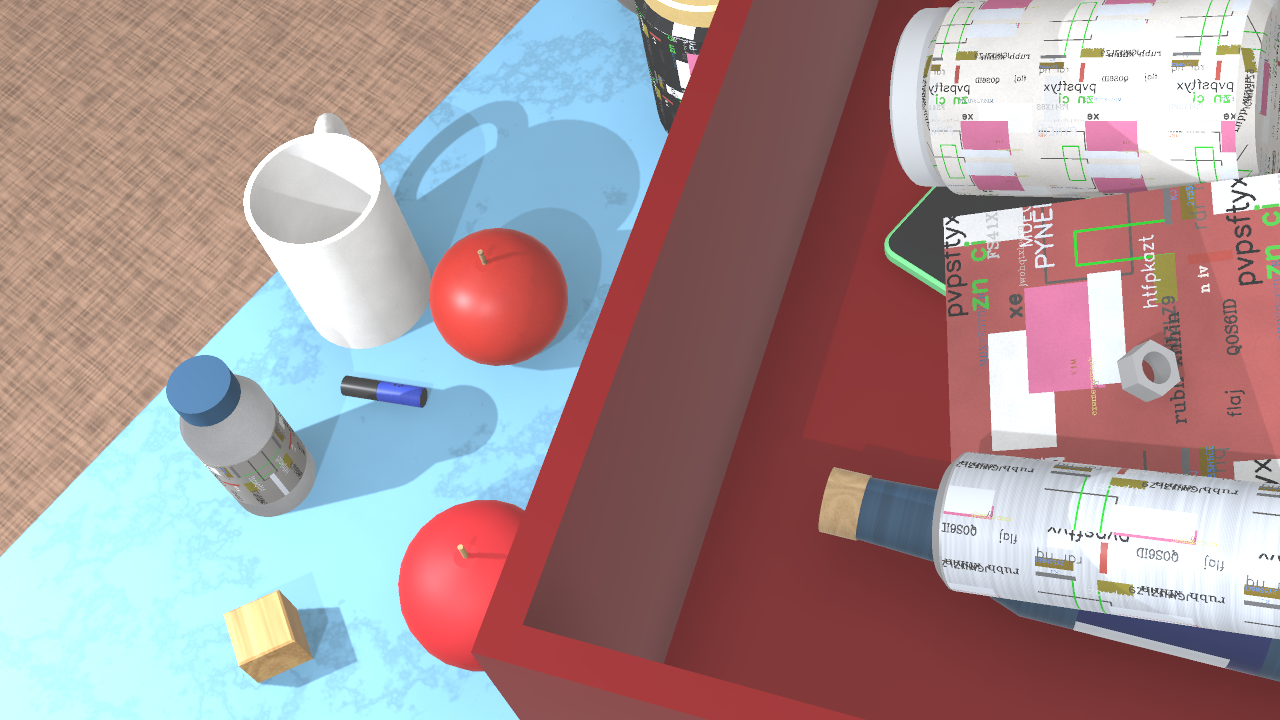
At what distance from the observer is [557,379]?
2.619ft

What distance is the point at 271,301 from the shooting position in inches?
33.33

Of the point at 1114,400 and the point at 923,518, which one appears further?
the point at 923,518

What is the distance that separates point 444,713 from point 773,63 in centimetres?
32.8

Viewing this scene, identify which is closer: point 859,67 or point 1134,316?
point 1134,316

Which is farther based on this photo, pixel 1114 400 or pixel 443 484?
pixel 443 484

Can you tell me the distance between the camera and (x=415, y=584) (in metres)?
0.685

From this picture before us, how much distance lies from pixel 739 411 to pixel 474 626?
0.171 metres

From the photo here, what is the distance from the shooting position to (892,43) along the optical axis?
869mm

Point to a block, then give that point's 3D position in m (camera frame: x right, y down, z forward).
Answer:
(267, 636), at (-0.171, 0.127, 0.722)

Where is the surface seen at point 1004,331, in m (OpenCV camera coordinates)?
(0.148, -0.012, 0.637)

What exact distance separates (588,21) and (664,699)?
20.64 inches

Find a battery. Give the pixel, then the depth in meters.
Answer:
[384, 391], 0.797 meters

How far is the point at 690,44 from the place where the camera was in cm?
76.6

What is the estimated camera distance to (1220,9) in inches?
24.05

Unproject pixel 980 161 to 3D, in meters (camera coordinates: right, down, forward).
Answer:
(0.144, -0.084, 0.664)

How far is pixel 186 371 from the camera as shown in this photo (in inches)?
27.94

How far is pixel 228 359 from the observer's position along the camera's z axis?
83.2 centimetres

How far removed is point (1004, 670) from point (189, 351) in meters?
1.330
